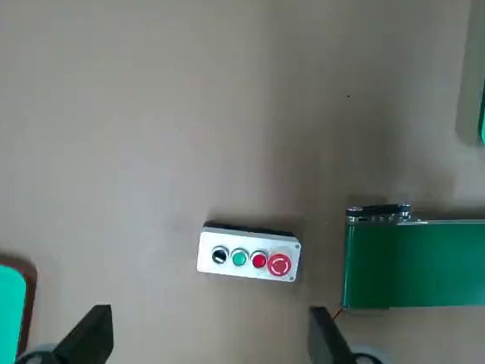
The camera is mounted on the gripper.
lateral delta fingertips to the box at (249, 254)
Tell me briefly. 33 mm right, more or less.
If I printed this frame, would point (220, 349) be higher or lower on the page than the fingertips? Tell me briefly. Point (220, 349) is lower in the frame.
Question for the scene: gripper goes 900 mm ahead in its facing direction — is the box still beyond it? Nope
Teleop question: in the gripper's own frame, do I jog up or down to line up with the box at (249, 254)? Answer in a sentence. Shift down.
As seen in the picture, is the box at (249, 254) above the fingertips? Yep.
